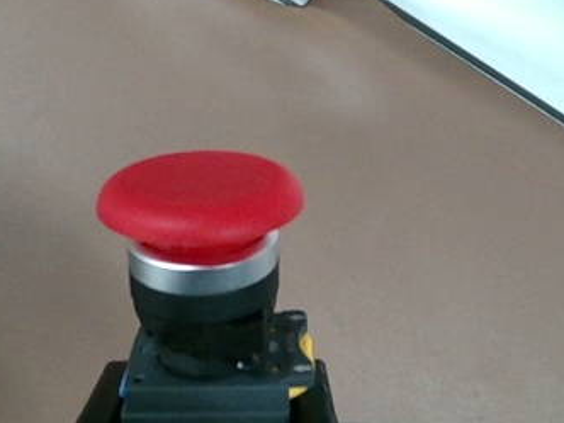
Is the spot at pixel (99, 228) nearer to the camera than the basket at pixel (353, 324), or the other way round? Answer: Not in the image.
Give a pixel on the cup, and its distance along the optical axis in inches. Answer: Not in this picture.
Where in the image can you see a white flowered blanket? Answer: Can't see any white flowered blanket.
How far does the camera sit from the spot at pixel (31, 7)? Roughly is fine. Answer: About 19 inches.
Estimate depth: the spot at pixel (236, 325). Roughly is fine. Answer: About 5 inches.
